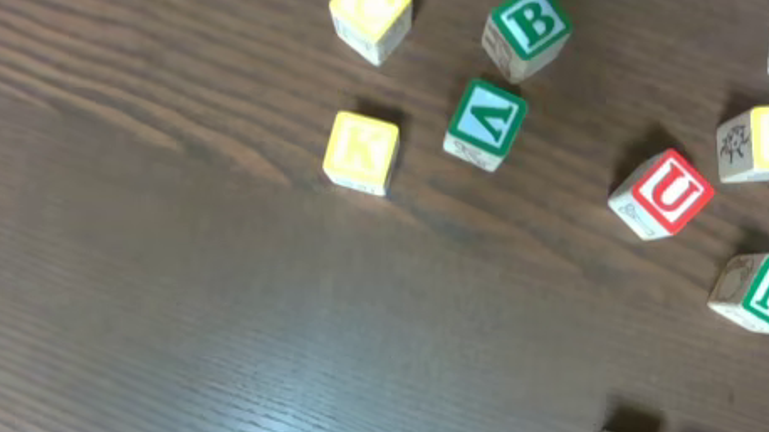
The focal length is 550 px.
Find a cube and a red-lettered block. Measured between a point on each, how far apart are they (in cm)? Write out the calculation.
Cube: pixel (528, 27), depth ~ 25.6 cm
Red-lettered block: pixel (665, 192), depth ~ 25.4 cm
Gap across the image ~ 10.1 cm
Depth gap = 25.6 - 25.4 = 0.2 cm
Total distance = sqrt(gap across the image**2 + depth gap**2) = sqrt(10.1**2 + 0.2**2) = 10.1 cm
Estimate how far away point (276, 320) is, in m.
0.289
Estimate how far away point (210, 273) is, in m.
0.290
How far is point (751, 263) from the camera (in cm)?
26.2
